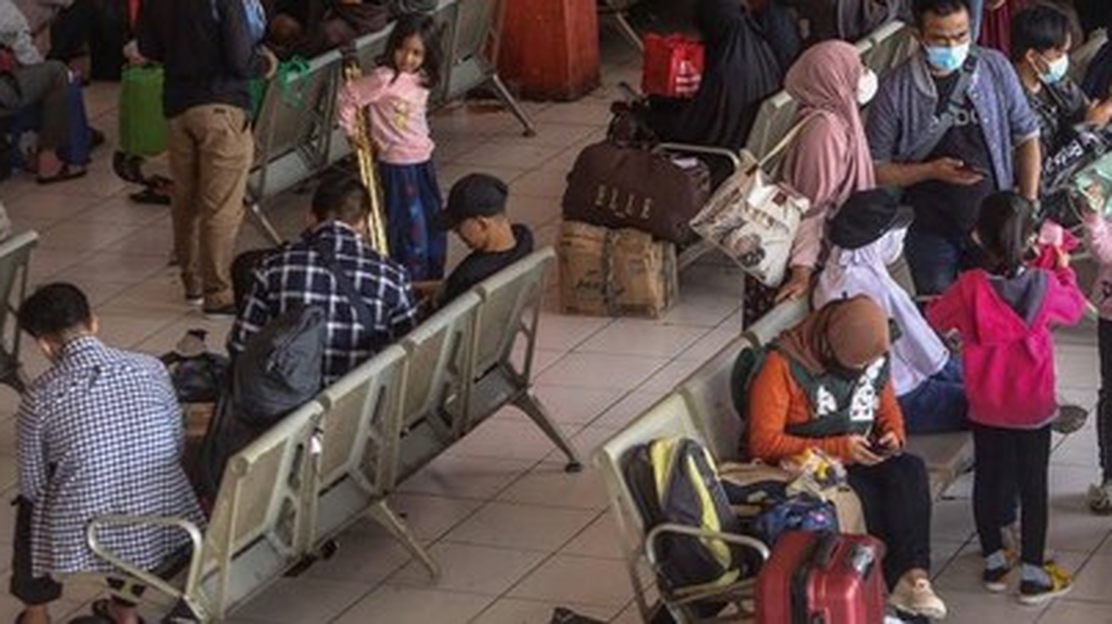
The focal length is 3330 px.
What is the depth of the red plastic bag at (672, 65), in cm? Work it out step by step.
Edge pixels: (672, 32), (672, 99)
Actual span ≈ 27.5 cm
Span in pixels = 99 - 32 = 67 px
Depth = focal length × actual span / span in pixels = 3330 × 27.5 / 67 = 1366.8 cm
